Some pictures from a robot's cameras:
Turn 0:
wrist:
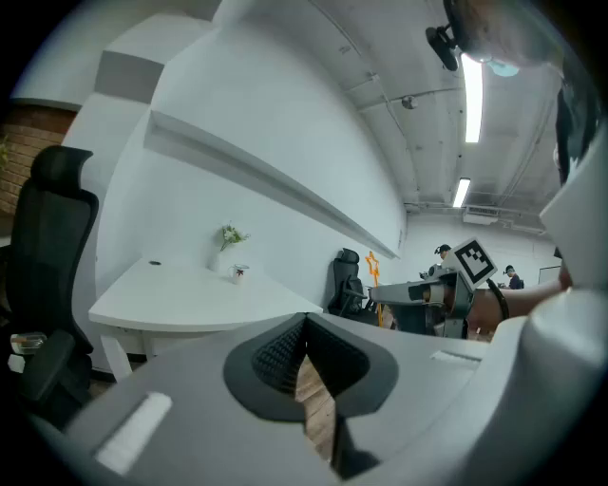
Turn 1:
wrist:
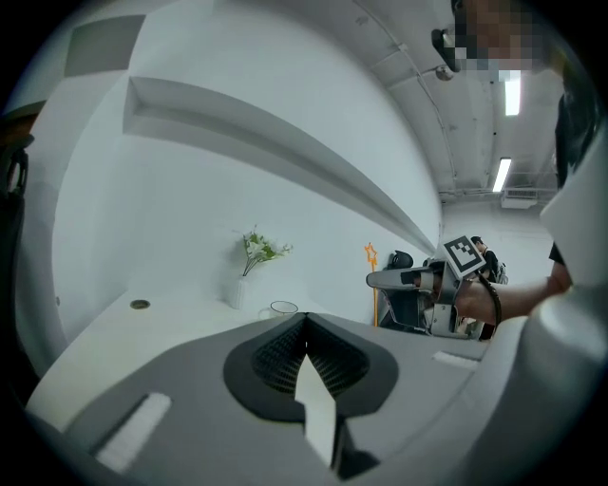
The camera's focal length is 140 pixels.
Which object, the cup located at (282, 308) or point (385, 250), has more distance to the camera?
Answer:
Point (385, 250)
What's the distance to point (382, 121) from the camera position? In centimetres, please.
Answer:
Approximately 93 centimetres
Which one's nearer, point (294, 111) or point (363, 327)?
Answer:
Point (363, 327)
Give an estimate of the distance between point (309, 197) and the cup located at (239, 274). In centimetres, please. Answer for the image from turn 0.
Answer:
Approximately 90 centimetres
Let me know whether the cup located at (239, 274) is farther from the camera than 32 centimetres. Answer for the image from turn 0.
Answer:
Yes
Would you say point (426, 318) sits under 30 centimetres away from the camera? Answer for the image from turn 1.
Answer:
Yes
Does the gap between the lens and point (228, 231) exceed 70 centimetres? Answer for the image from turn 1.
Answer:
No
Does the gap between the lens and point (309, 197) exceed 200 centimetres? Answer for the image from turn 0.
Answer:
No
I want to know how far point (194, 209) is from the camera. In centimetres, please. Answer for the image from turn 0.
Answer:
Approximately 70 centimetres
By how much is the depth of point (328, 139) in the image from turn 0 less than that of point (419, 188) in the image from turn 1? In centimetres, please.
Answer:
32 centimetres
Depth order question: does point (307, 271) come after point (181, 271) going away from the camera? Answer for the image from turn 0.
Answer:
Yes
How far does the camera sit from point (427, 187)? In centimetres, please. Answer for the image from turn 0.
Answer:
Approximately 294 centimetres
